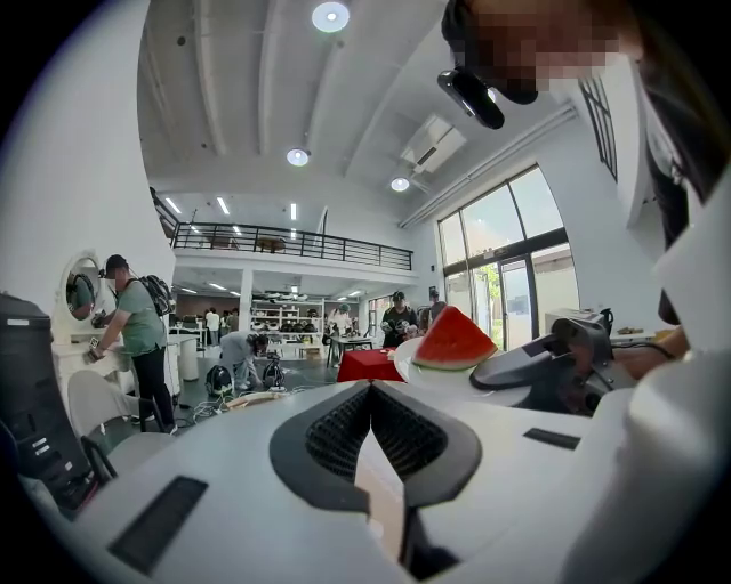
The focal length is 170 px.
From the viewpoint, point (371, 212) is farther than point (495, 160) by approximately 283 cm.
From the viewpoint, point (241, 211) is farther than point (406, 152) by approximately 89 cm.
From the viewpoint, point (379, 211) is farther than point (260, 301) by approximately 164 cm.
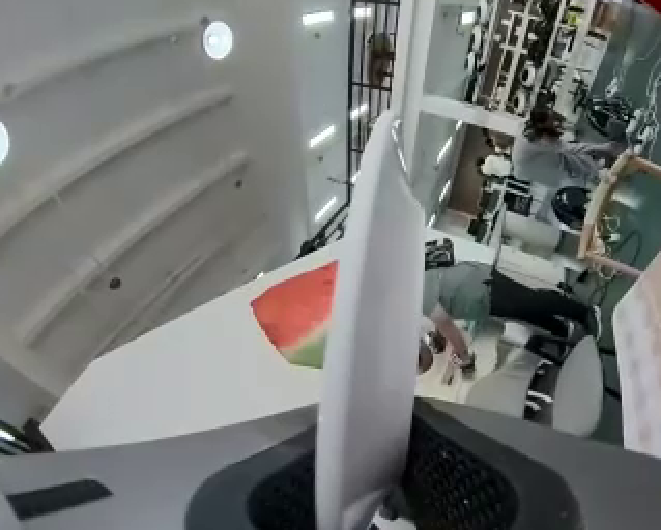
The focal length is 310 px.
From the viewpoint, point (309, 25) is farther than point (572, 69) by approximately 176 cm.
From the viewpoint, point (514, 85) is farther than point (204, 390) by approximately 103 cm.
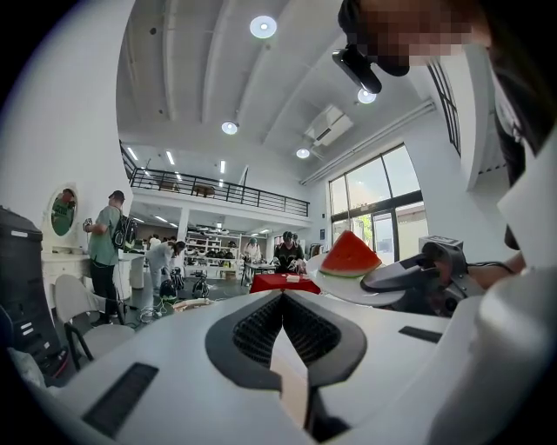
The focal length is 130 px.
From the viewpoint, point (340, 202) is farther than point (379, 204) by approximately 142 cm.
From the viewpoint, point (197, 183) is farther than point (277, 102) by approximately 99 cm.
